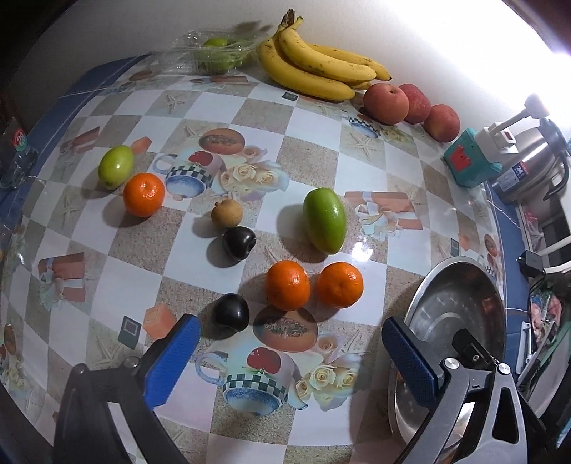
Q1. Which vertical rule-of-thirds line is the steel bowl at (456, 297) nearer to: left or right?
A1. right

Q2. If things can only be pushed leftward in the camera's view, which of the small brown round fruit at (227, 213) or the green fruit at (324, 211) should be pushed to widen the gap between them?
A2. the small brown round fruit

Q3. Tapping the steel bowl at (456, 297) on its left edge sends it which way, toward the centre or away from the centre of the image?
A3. away from the centre

